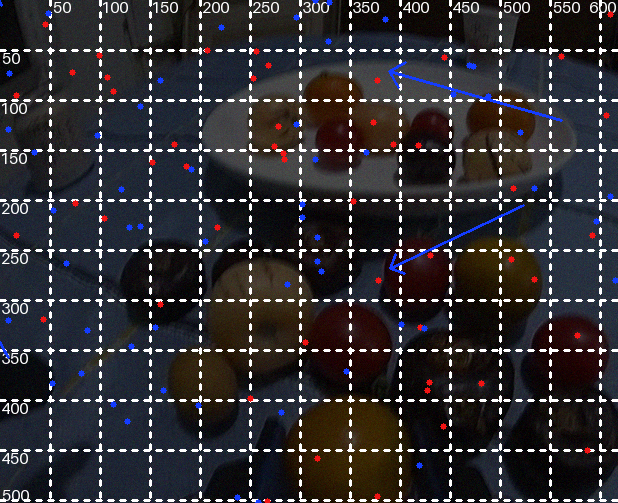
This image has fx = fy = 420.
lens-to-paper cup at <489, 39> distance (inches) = 16.7
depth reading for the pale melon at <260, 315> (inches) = 5.6
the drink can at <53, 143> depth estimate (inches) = 12.3
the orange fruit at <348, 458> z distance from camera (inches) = 3.8
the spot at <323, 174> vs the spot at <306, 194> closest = spot at <306, 194>
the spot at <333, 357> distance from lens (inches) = 5.6
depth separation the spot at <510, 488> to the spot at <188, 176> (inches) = 7.6
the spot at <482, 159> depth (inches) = 8.0
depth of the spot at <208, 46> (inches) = 56.6
